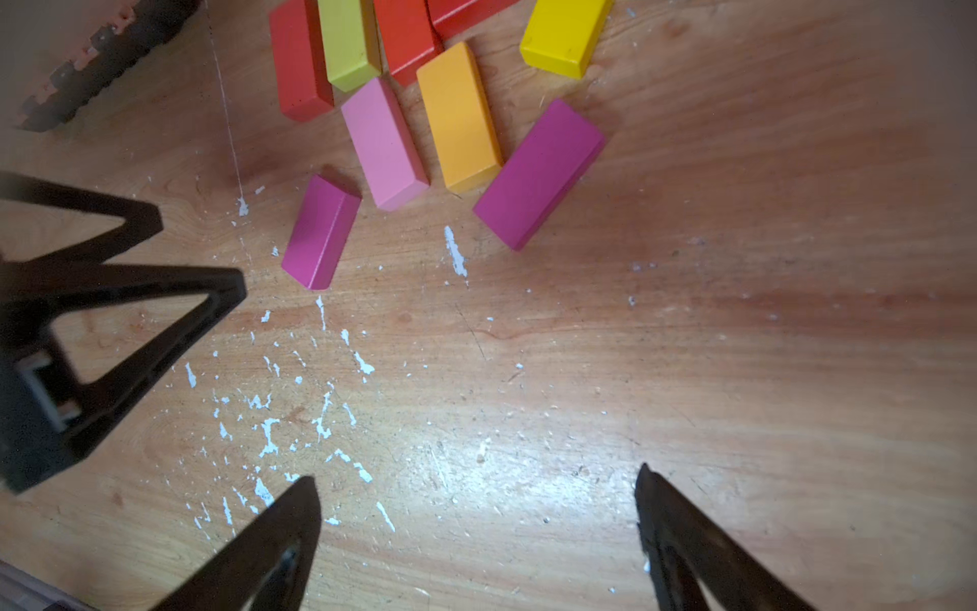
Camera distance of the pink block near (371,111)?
189 mm
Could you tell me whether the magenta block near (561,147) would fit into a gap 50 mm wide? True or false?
True
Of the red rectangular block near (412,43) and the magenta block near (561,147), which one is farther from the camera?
The red rectangular block
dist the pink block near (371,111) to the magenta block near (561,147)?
108 mm
